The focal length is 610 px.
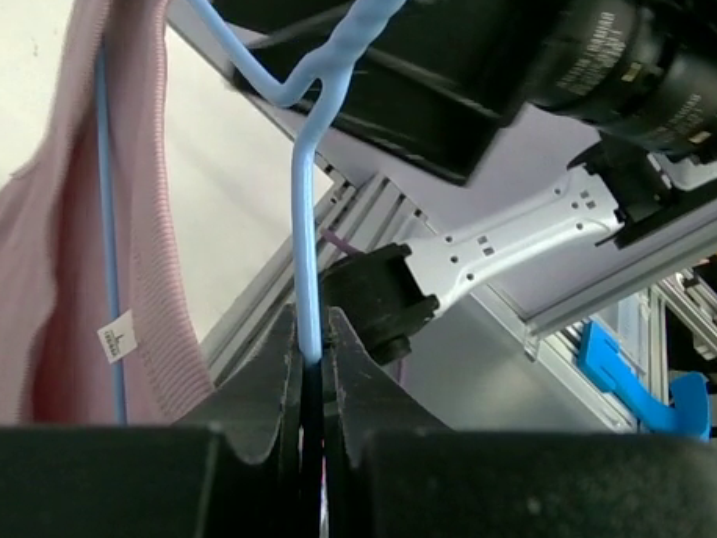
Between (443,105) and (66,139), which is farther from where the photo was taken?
(66,139)

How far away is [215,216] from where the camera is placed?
1.932 ft

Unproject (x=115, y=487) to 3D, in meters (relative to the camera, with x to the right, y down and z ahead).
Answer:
(-0.013, 0.012, 0.032)

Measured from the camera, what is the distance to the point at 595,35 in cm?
21.5

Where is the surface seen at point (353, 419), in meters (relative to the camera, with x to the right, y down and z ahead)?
(-0.001, 0.020, 0.082)

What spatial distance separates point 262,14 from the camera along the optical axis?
0.235m

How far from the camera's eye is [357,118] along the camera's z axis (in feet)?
0.623

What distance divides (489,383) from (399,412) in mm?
668

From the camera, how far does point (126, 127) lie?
200mm

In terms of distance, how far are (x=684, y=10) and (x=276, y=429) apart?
0.769 feet

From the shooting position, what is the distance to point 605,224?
0.506 m

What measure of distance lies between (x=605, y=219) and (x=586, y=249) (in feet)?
0.830

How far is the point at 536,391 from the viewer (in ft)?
2.548

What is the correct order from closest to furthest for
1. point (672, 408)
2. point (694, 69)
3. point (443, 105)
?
1. point (443, 105)
2. point (694, 69)
3. point (672, 408)

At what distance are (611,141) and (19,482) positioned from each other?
56.4 cm

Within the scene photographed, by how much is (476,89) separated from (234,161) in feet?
1.613

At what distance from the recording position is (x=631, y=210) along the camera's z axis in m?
0.513

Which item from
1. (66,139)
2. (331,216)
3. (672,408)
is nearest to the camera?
(66,139)

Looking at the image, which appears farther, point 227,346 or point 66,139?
point 227,346

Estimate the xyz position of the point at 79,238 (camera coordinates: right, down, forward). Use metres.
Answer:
(-0.106, -0.012, 0.225)

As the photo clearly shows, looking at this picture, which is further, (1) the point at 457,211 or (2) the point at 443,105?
(1) the point at 457,211

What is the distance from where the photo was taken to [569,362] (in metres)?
0.851

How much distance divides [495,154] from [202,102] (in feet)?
1.135
